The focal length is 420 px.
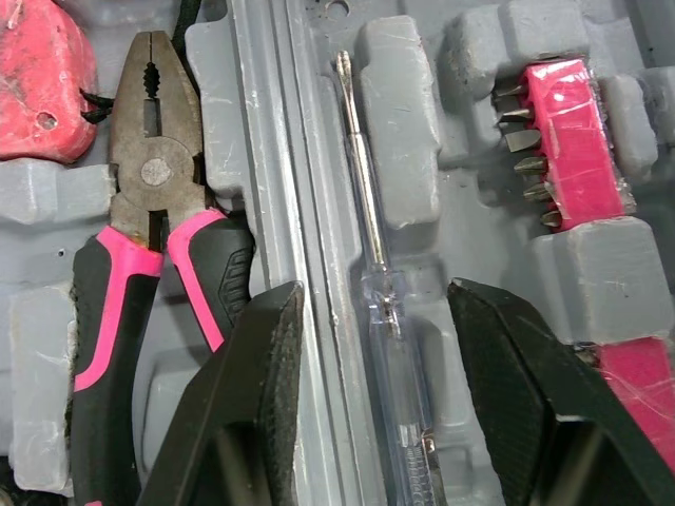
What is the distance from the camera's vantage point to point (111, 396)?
0.10m

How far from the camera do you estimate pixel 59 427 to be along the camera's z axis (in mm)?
105

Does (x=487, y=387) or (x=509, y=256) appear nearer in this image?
(x=487, y=387)

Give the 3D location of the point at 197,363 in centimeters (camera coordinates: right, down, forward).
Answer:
(-4.0, 3.0, 11.7)

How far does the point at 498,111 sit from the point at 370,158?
0.04 m

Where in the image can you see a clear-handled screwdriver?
(370,254)

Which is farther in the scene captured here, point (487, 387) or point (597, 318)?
point (597, 318)

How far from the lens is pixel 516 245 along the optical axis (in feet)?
0.37

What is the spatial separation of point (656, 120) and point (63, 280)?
0.567ft

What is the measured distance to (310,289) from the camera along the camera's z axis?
0.11 m

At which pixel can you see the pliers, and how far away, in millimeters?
(147, 201), 112 millimeters

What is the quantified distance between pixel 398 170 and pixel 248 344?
0.06 metres

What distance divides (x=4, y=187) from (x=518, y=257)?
0.14 meters

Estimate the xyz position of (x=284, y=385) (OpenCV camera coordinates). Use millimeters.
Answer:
(-10, 24, 78)

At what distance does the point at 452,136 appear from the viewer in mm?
121

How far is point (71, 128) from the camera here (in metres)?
0.12

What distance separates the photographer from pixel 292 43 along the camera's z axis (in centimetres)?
11.7

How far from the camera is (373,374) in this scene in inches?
4.23
